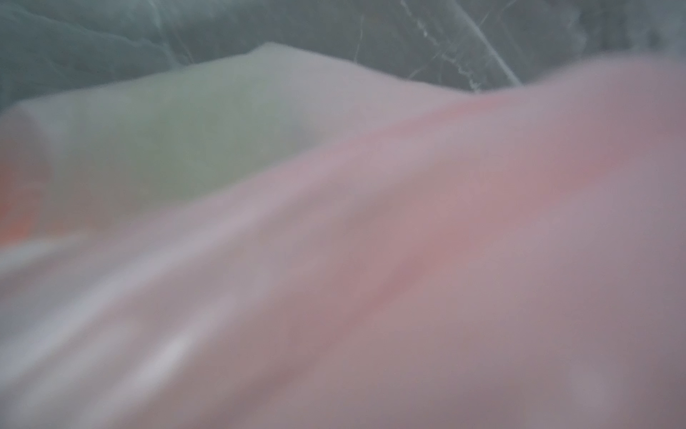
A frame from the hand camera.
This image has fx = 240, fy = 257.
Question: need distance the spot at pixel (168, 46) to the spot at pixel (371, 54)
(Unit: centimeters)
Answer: Somewhere around 9.5 cm.

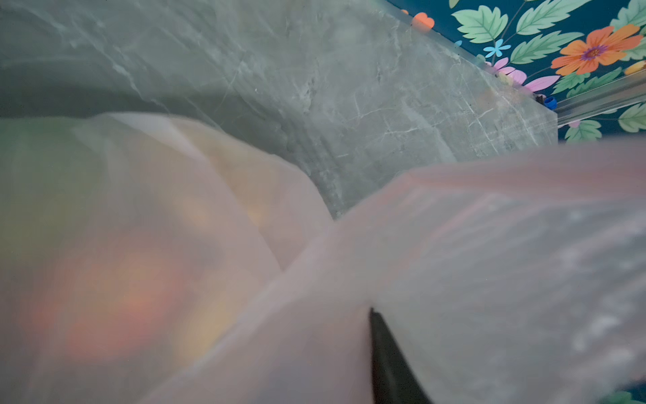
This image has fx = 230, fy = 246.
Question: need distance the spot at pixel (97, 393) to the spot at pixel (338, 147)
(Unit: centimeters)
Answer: Somewhere around 24.1 cm.

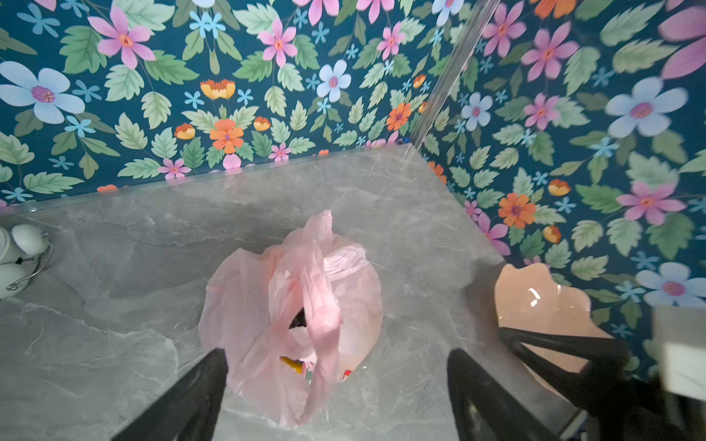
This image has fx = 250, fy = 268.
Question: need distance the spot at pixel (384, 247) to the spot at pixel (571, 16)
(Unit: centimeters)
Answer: Somewhere around 54.1 cm.

